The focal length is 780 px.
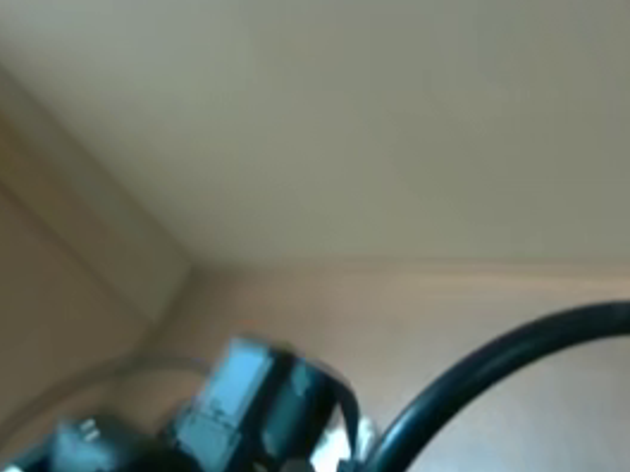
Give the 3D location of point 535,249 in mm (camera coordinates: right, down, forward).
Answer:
(209, 12, 726)

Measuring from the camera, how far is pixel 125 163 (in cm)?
98.2

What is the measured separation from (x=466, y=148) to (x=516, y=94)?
88 mm

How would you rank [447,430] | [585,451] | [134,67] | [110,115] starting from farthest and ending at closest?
[110,115]
[134,67]
[447,430]
[585,451]

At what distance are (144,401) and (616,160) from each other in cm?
65.1

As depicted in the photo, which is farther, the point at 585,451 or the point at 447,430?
the point at 447,430

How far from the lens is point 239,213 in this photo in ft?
3.112

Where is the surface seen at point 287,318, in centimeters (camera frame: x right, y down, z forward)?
(-3.1, 9.7, 92.2)

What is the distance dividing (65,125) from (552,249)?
606mm

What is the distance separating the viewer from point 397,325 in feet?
2.646

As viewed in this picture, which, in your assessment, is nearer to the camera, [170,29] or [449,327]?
[170,29]

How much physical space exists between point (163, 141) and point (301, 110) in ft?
0.767

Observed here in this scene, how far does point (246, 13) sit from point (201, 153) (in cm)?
25.4

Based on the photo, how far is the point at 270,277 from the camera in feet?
3.282

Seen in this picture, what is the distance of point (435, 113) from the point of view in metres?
0.641

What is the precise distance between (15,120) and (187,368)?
370 millimetres

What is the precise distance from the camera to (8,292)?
94.6cm

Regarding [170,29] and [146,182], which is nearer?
[170,29]

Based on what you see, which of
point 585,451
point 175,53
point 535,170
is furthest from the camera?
point 175,53

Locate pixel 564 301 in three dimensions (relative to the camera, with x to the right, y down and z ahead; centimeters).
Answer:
(22.7, 5.9, 69.9)

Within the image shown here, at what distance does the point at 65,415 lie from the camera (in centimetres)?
99.5

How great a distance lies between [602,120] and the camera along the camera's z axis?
1.836 ft

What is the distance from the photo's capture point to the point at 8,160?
0.947 metres
